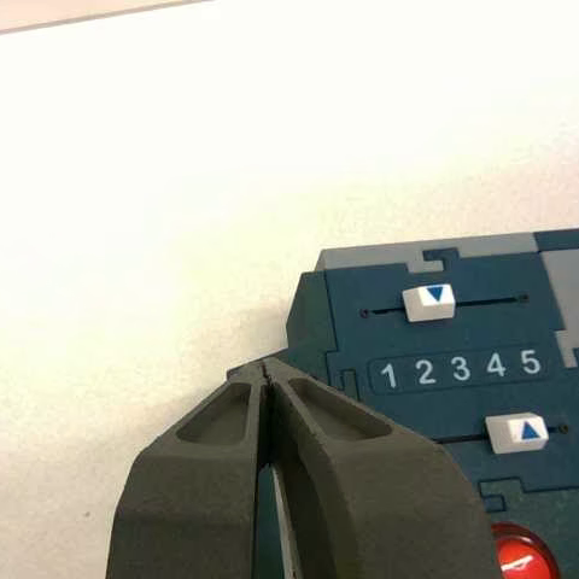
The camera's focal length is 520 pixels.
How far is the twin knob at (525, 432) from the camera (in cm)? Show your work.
Actual span ≈ 2.1 cm
Endpoints: (489, 436), (546, 430)
Apparent span = sqrt((546 - 489)^2 + (436 - 430)^2) = 57 px
Distance = focal length * actual span / apparent span = 520 * 2.1 / 57 = 19.2 cm
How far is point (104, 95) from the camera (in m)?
0.382
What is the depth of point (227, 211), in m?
0.345
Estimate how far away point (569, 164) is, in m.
0.357
